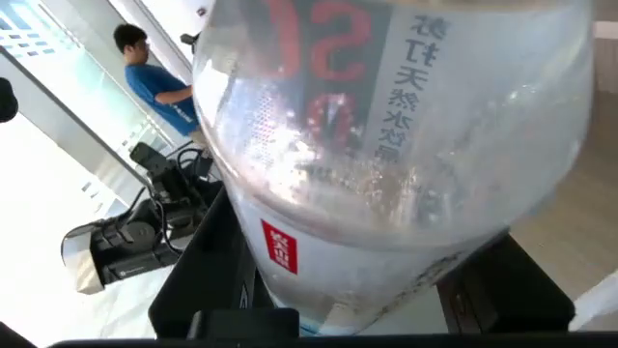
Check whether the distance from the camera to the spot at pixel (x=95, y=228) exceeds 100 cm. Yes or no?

No

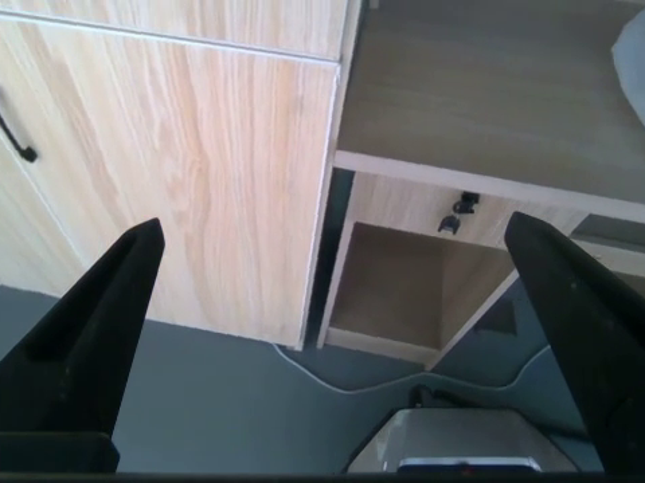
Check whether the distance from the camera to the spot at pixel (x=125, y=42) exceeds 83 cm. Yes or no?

No

